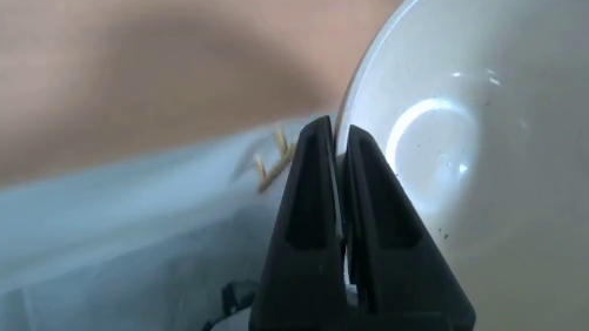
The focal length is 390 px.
[request] I'd like the distance from the camera to the surface at x=146, y=107.
[reply] 20.0cm
[request] Am I right that the surface at x=517, y=305 is closer to the camera than the surface at x=313, y=54, or not? Yes or no?
[reply] Yes
[request] Does the surface at x=379, y=61 sit beyond the 30cm mark from the camera? Yes or no?
[reply] No
[request] Need the farther of the surface at x=263, y=79 and the surface at x=51, y=159 from the camera.
[reply] The surface at x=263, y=79
